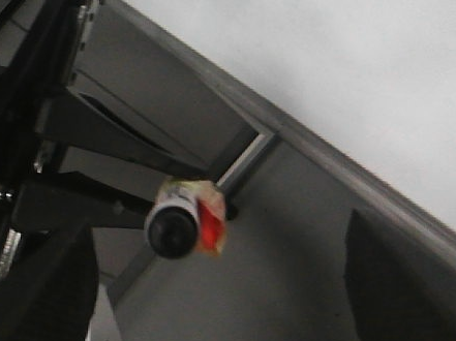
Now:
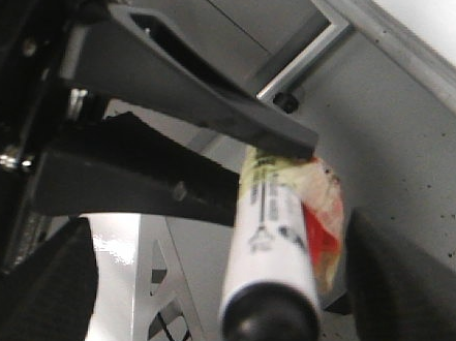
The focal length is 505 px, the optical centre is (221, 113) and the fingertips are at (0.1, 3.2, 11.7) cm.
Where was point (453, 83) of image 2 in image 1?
[330, 155]
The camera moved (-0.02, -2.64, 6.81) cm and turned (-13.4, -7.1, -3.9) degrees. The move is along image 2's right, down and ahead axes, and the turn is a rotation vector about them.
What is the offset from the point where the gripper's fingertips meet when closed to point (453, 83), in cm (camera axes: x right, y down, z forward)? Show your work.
In image 1: (330, 155)
Lens distortion: small
Corrected for the turn = (330, 155) rotated by (13.4, 7.1, 3.9) degrees = (400, 45)
Parallax in x = 400 − 453 = -53 px
Pixels from centre = 400 − 221 = 179 px
Depth = (focal length × move right − pixels from centre × move ahead) / parallax = (505 × (-0.02) − 179 × 6.81) / (-53) = (-10.1 − 1218.99) / (-53) = -1229.09 / (-53) = 23.2 cm
Right of the camera = (x − centre x) × depth / focal length = (453 − 221) × 23.2 / 505 = 10.7 cm
Down from the camera = (y − centre y) × depth / focal length = (83 − 113) × 23.2 / 505 = -1.4 cm
From the fingertips = (right, down, depth) − fingertips = (10.7, -1.4, 23.2) − (0.1, 3.2, 11.7) = (10.6, -4.6, 11.5) cm
Between the fingers? no
